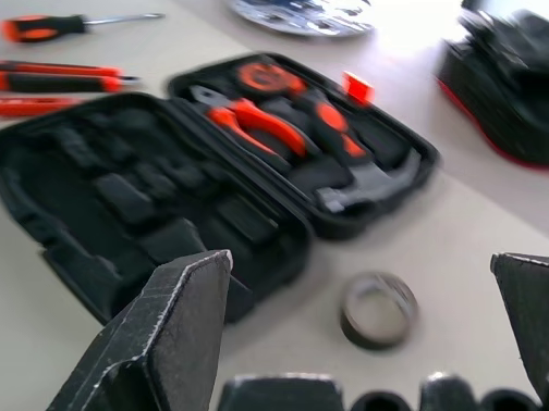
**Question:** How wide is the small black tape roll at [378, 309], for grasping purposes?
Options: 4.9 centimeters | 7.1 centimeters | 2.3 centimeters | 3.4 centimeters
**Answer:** 4.9 centimeters

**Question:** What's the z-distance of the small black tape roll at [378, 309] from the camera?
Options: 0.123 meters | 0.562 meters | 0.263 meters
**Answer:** 0.263 meters

